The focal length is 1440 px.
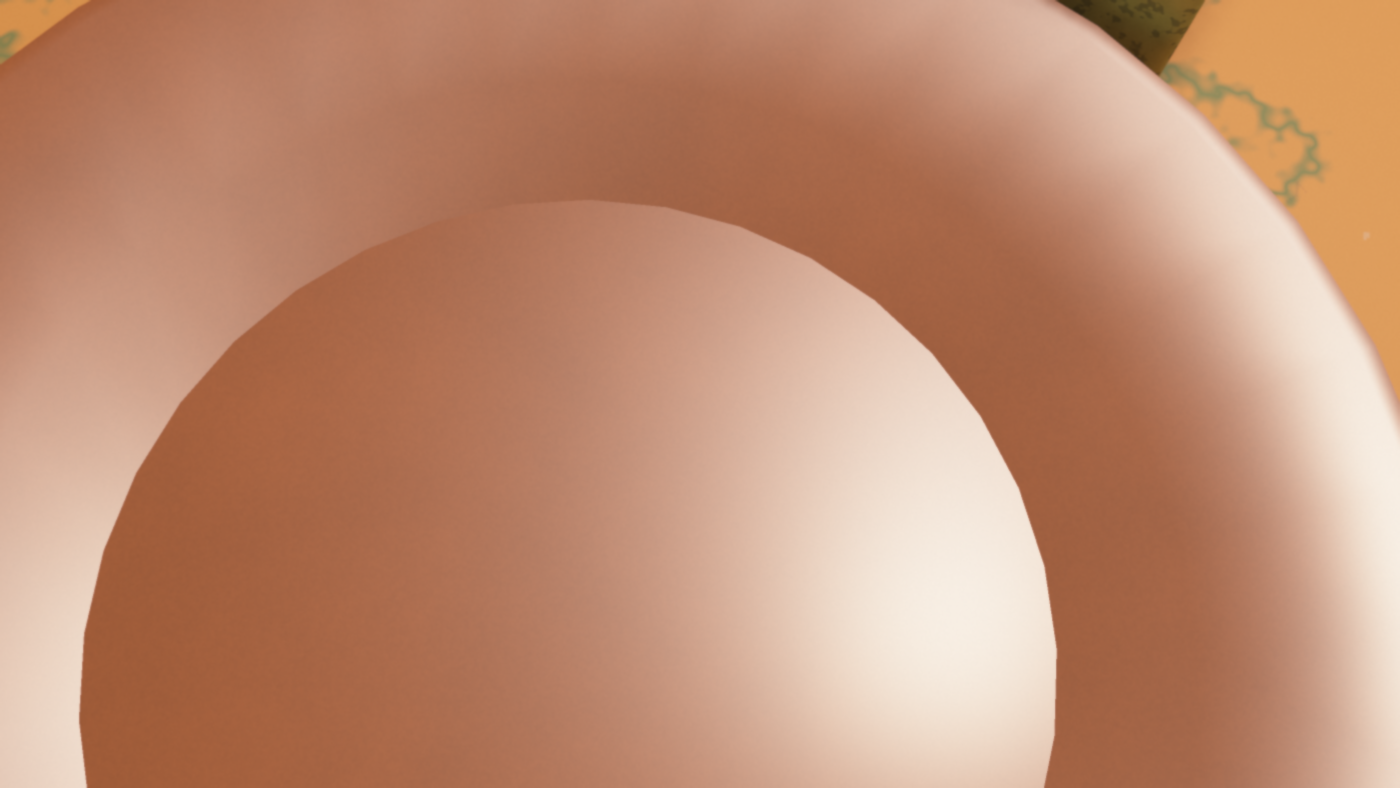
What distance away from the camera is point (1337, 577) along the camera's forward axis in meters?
0.20

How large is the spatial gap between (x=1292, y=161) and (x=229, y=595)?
0.613 feet

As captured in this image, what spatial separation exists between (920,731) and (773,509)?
3.9 centimetres

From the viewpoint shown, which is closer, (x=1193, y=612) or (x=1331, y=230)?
(x=1193, y=612)

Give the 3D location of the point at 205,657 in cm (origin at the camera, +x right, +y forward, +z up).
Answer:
(-7.3, 21.3, -3.9)

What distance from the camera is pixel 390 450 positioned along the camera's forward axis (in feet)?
0.73

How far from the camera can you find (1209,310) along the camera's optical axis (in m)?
0.22

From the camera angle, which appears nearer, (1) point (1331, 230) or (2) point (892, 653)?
(2) point (892, 653)

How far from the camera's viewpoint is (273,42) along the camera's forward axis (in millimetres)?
232

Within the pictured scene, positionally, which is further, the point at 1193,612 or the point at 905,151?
the point at 905,151

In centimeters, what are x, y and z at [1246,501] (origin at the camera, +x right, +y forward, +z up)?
(8.0, 21.2, -1.6)

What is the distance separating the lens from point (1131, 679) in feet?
0.69

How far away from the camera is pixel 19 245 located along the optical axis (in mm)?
221

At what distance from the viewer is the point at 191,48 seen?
0.23 metres

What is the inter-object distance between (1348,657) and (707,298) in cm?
10.8

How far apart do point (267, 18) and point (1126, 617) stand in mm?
163

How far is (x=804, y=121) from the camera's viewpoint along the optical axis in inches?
9.23

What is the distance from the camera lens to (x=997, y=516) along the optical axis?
0.22 metres

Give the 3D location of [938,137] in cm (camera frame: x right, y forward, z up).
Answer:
(3.8, 23.1, 4.1)

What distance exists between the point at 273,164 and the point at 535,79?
0.04 meters

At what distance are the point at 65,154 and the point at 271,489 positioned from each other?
0.203 feet
